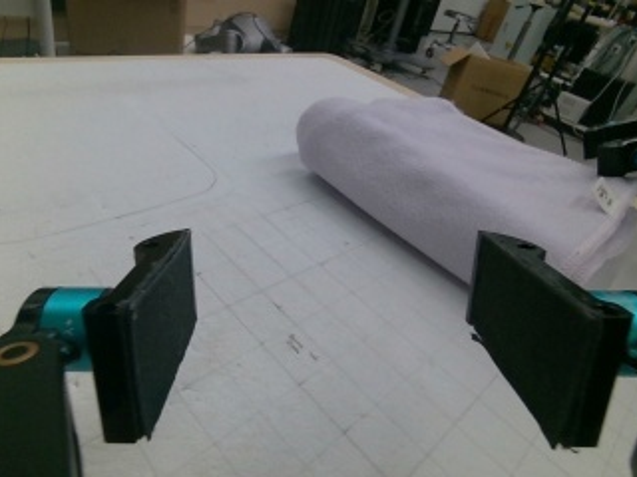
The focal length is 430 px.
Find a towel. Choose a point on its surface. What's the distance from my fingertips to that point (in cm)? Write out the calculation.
Where the fingertips would meet: at (327, 266), depth ≈ 11.4 cm
Towel: at (446, 181), depth ≈ 23.5 cm
Ahead = object depth - fingertip depth = 23.5 - 11.4 = 12.1 cm
Right of the fingertips ≈ 7.5 cm
Down from the fingertips ≈ -3.8 cm
Distance = √(ahead² + right² + down²) = √(12.1² + 7.5² + (-3.8)²) = 14.7 cm
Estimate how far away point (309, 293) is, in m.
0.209
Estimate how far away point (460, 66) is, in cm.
260.8
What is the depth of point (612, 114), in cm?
293.8
